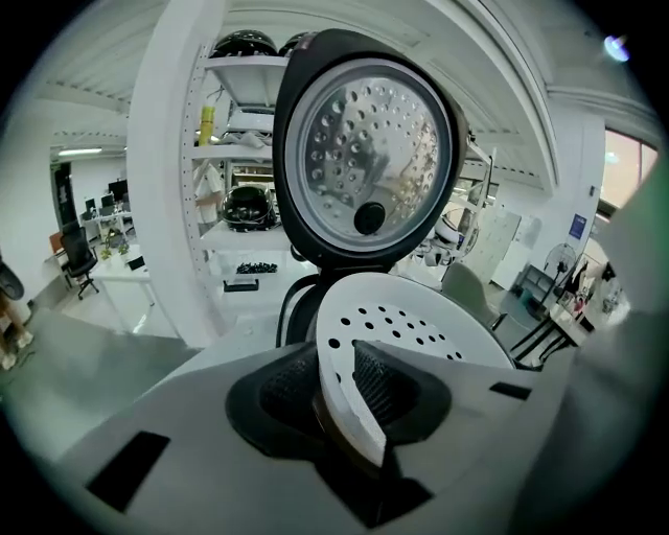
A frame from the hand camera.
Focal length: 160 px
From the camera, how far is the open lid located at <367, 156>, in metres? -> Around 0.155 metres.
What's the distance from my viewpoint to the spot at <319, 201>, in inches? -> Around 6.5 inches.
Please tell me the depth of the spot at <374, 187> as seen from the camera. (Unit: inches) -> Around 7.2 inches.
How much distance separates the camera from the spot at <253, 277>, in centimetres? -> Around 71.8 centimetres.
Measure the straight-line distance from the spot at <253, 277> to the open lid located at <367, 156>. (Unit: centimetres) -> Around 72.8 centimetres.
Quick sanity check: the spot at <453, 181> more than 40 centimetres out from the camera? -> Nope.
